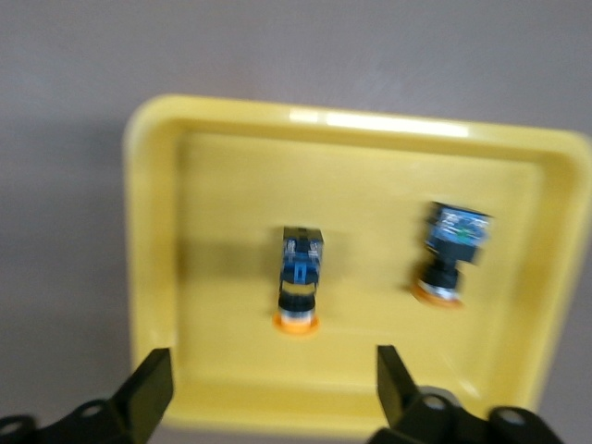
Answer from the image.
Could you work out how far sideways the hand needs to shift to line up with the yellow tray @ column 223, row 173, in cm? Number only. Count right as positive.
-4.5
distance from camera to the yellow tray, in cm? Number only.
27.5
